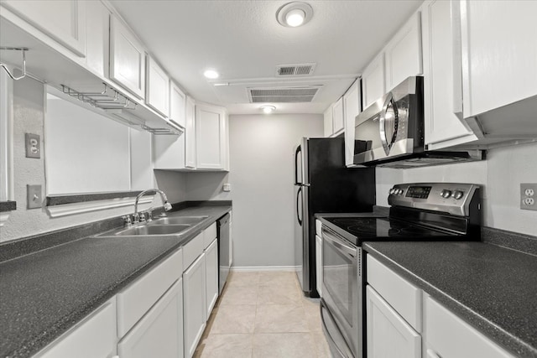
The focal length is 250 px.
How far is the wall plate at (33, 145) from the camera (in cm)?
119.2
